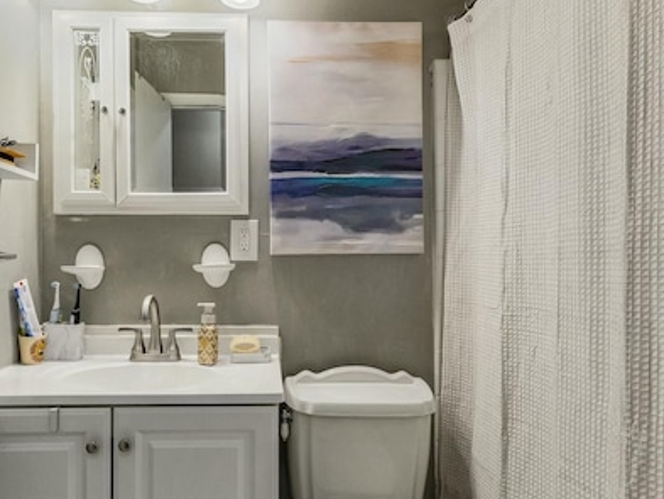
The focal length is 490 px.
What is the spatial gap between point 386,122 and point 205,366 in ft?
3.35

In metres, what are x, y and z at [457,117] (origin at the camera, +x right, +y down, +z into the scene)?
(0.41, -0.43, 1.71)

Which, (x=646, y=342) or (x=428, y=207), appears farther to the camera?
(x=428, y=207)

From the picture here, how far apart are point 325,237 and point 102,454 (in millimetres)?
947

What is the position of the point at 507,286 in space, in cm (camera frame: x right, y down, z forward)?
(44, 10, 129)

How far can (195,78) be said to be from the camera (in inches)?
65.3

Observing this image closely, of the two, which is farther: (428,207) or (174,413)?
(428,207)

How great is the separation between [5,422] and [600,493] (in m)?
1.28

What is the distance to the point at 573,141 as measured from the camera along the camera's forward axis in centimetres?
103

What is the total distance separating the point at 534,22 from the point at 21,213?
1.51 metres

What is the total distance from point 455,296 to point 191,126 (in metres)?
1.05

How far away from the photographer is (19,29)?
1.46 meters

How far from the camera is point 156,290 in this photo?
64.0 inches

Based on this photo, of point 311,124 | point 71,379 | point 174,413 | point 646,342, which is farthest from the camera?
point 311,124

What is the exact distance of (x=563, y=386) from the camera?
1052mm

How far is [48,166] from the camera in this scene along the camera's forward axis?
1599mm

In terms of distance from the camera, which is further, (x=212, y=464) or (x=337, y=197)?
(x=337, y=197)

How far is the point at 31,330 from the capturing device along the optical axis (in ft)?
4.65

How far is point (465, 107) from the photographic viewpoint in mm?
1586

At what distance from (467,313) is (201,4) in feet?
4.47

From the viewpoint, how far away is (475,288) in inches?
59.4

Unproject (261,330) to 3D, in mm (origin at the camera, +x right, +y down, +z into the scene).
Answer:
(-250, 282, 1658)

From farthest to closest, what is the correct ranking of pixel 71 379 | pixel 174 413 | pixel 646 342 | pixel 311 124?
1. pixel 311 124
2. pixel 71 379
3. pixel 174 413
4. pixel 646 342
